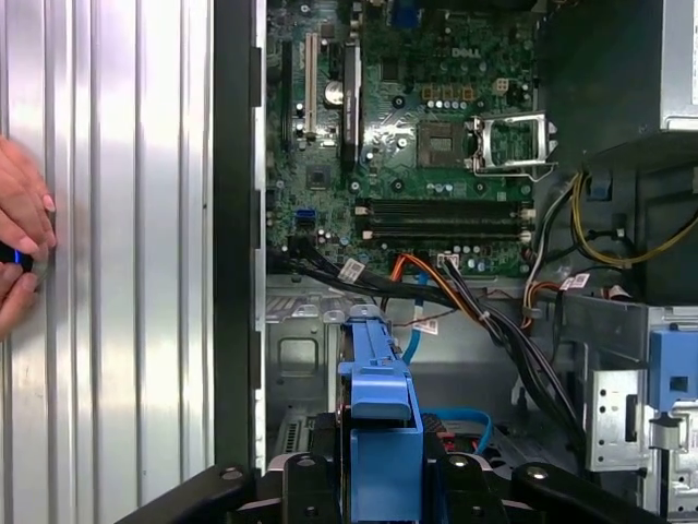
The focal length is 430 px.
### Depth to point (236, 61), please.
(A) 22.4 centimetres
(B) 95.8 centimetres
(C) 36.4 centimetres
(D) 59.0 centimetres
A

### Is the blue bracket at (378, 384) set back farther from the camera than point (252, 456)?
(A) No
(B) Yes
A

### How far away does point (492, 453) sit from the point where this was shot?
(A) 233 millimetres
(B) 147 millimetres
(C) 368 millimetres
C

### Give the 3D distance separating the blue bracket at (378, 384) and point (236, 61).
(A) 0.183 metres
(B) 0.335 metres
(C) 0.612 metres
A

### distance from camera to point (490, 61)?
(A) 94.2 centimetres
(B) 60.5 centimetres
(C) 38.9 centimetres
C

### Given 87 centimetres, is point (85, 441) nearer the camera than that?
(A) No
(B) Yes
B

